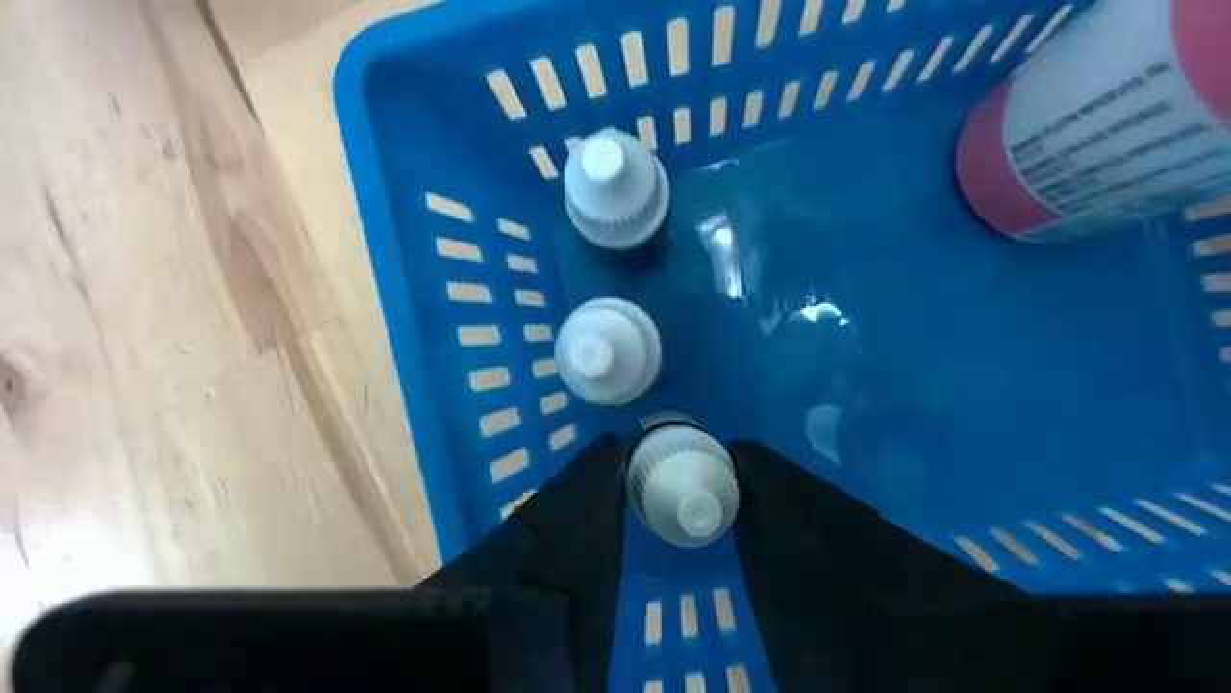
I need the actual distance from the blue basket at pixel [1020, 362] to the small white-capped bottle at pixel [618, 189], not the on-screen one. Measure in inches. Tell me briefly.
Roughly 3.8 in in a straight line.

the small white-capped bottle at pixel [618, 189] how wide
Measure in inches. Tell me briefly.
Probably around 0.6 in.

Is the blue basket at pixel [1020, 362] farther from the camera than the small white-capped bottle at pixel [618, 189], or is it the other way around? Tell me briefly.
It's the blue basket.

